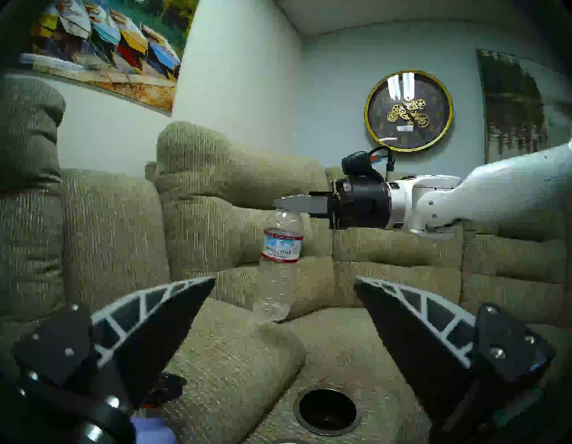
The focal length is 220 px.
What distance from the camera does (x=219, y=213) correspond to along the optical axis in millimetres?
655

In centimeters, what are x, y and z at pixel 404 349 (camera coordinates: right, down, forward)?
(4.4, 4.7, 7.2)

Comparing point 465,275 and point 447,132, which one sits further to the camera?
point 447,132

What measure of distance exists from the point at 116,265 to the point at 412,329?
0.62m

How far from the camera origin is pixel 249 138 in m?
1.38

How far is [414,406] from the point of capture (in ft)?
1.02

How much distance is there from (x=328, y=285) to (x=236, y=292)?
1.346 feet

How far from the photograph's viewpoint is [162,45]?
79.6cm

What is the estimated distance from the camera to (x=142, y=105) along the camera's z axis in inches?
31.20

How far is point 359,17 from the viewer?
144.4cm

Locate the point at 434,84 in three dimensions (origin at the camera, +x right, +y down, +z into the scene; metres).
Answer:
(1.001, -0.906, 1.246)

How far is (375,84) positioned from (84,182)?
1.80 meters

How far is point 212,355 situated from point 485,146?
1.60 metres

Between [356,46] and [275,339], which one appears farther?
[356,46]

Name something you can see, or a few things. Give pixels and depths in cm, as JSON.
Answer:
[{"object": "gold-rimmed gear clock", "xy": [409, 110], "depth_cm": 134.7}]

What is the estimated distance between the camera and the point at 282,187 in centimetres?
85.0

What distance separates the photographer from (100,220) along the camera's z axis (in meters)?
0.47

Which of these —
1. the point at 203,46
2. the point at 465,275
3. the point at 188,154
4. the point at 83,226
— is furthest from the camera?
the point at 203,46
